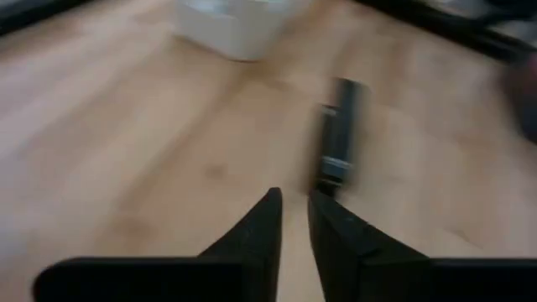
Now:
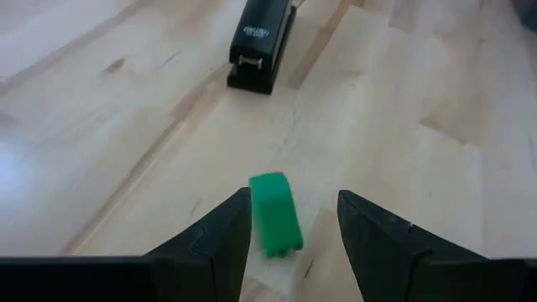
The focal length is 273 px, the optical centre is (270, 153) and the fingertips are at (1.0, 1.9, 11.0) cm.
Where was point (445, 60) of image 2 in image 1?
[464, 168]
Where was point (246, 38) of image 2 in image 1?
[327, 165]
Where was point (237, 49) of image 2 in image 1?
[321, 174]
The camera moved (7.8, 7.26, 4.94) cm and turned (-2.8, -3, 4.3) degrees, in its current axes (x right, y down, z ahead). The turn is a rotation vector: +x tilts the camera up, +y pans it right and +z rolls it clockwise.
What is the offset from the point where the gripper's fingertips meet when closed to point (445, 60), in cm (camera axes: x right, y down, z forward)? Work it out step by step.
Match in image 1: (464, 168)
Lens distortion: small
Corrected for the turn = (464, 168) rotated by (2.8, 3, -4.3) degrees = (486, 139)
Shift in y = 139 - 60 = 79 px
Pixels from centre = 139 - 153 = -14 px
Depth = (focal length * move down - pixels from centre * move ahead) / shift = (273 * 7.26 - (-14) * 4.94) / 79 = (1981.98 - (-69.16)) / 79 = 2051.14 / 79 = 26.0 cm
Right of the camera ≈ 16.9 cm
Down from the camera ≈ -8.9 cm
Offset = (right, down, depth) - fingertips = (16.9, -8.9, 26.0) - (1.0, 1.9, 11.0) = (15.9, -10.8, 15.0) cm
Between the fingers? no
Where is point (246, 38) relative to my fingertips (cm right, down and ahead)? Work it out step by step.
Match in image 1: (327, 165)
Lens distortion: small
Corrected for the turn = (327, 165) rotated by (2.8, 3, -4.3) degrees = (342, 147)
Shift in y = 147 - 38 = 109 px
Pixels from centre = 147 - 153 = -6 px
Depth = (focal length * move down - pixels from centre * move ahead) / shift = (273 * 7.26 - (-6) * 4.94) / 109 = (1981.98 - (-29.64)) / 109 = 2011.62 / 109 = 18.5 cm
Right of the camera = (x - centre x) * depth / focal length = (246 - 270) * 18.5 / 273 = -1.6 cm
Down from the camera = (y - centre y) * depth / focal length = (38 - 153) * 18.5 / 273 = -7.8 cm
Offset = (right, down, depth) - fingertips = (-1.6, -7.8, 18.5) - (1.0, 1.9, 11.0) = (-2.6, -9.7, 7.5) cm
Between the fingers? no
